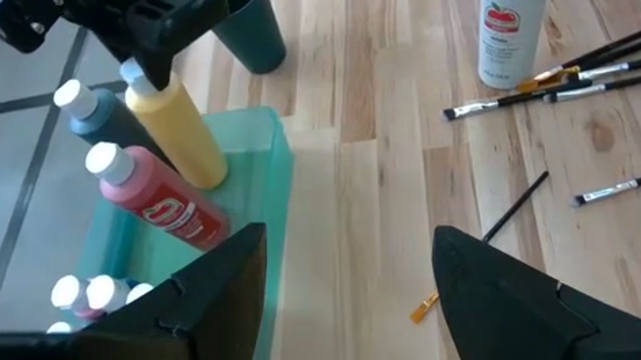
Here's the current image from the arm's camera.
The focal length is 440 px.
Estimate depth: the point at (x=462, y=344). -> Somewhere near 9.0cm.
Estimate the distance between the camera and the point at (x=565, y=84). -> Around 40.8cm.
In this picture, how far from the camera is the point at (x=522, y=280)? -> Approximately 7.6cm.
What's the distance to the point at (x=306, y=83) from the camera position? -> Approximately 50.5cm.
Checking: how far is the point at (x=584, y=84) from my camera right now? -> Approximately 40.3cm.
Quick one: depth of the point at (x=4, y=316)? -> 154.6cm from the camera.
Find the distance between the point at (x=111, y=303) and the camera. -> I'd estimate 34.1cm.
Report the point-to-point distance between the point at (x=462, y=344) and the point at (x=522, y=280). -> Around 2.3cm, point to point.
